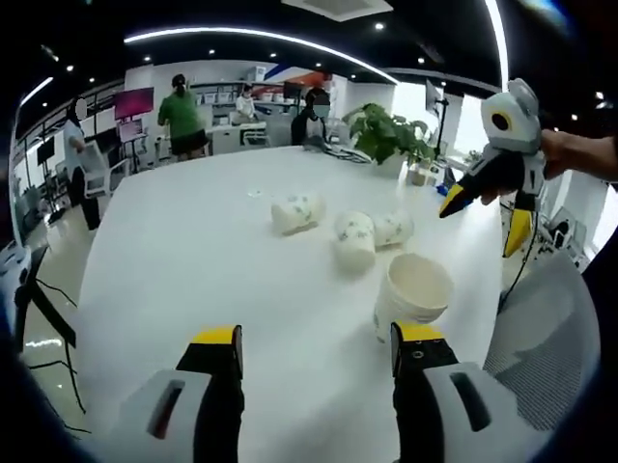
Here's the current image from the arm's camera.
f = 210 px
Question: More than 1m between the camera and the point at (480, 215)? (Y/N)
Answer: N.

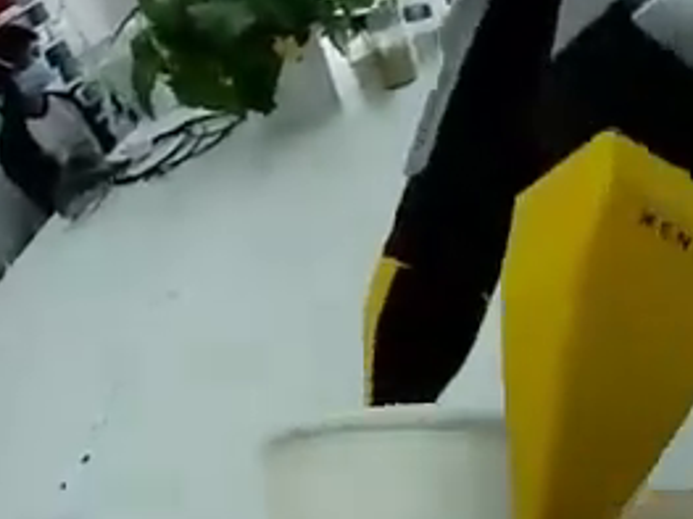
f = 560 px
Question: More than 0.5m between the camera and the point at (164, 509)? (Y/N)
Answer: N.

